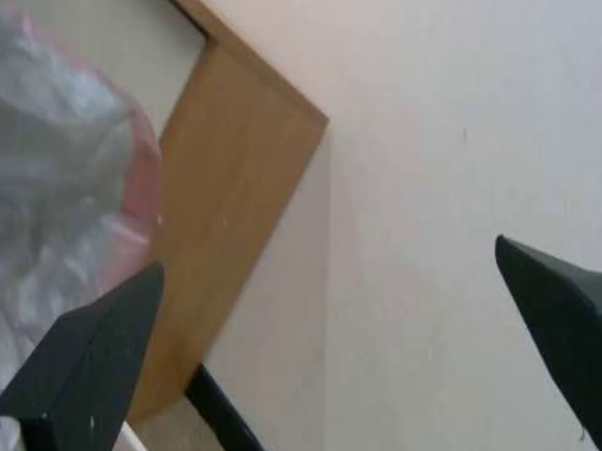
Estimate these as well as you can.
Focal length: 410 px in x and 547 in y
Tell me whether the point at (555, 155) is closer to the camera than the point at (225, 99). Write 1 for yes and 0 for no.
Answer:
0
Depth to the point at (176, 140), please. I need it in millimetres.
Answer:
369 mm
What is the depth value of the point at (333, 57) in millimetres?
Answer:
653 mm
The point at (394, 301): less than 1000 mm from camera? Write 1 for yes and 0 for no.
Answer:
1
